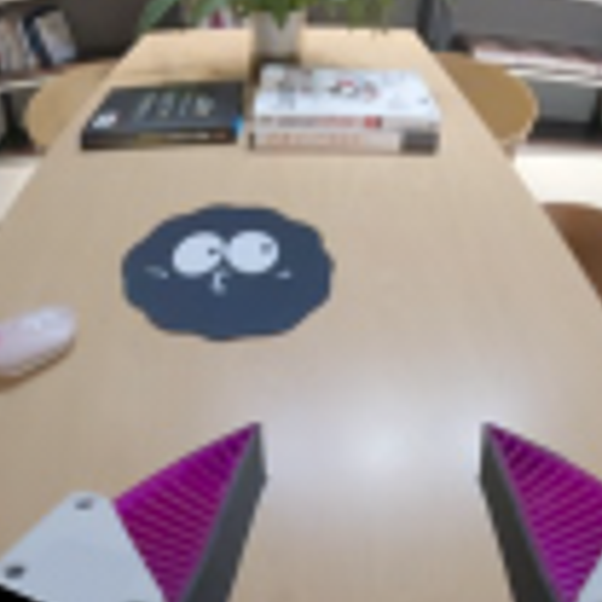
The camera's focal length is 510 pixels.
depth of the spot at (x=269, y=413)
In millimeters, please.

399 mm

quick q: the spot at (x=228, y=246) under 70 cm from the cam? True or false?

True

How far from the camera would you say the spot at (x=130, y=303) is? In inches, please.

18.9 in

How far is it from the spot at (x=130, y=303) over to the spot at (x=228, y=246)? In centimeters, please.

12.6 cm

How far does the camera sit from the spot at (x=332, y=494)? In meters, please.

0.350 m

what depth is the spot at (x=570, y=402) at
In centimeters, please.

39.4 cm

